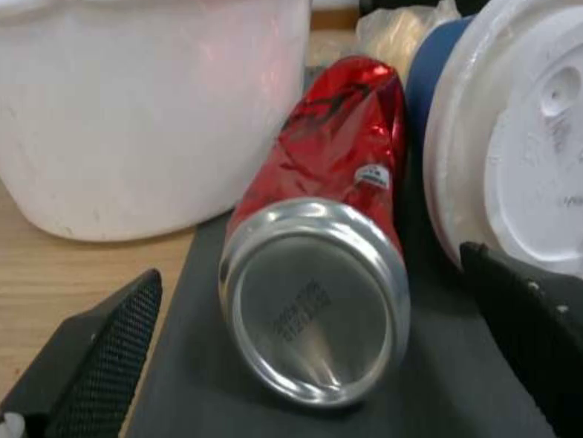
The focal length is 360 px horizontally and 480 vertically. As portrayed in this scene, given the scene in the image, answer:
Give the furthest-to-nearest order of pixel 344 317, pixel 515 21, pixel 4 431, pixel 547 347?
pixel 515 21
pixel 344 317
pixel 547 347
pixel 4 431

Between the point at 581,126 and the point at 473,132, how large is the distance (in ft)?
0.100

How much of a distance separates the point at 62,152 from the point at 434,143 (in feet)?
0.509

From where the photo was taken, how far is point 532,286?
90mm

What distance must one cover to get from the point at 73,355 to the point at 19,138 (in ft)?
0.390

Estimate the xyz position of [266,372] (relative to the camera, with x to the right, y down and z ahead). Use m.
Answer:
(-0.009, 0.040, 0.124)

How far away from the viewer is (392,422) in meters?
0.125

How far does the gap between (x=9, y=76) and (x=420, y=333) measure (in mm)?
181

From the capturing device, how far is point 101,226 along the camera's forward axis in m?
0.179

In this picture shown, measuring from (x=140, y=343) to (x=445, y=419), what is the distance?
102 mm

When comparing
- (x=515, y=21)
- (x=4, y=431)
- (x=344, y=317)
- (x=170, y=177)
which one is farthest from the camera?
(x=170, y=177)

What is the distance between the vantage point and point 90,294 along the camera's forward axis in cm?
17.8

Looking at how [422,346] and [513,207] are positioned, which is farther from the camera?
[422,346]

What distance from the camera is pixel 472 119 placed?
0.432 feet

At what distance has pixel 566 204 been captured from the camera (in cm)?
12.6

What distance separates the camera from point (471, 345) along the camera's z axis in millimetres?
146

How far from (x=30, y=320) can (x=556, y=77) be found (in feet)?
0.731

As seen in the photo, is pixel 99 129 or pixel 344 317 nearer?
pixel 344 317

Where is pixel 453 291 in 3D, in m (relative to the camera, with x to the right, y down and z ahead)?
(0.073, 0.025, 0.167)

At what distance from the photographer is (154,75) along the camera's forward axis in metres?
0.139

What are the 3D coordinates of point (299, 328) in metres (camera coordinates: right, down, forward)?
(0.002, 0.026, 0.115)

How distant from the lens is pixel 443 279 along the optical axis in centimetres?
17.3

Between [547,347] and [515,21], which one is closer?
[547,347]
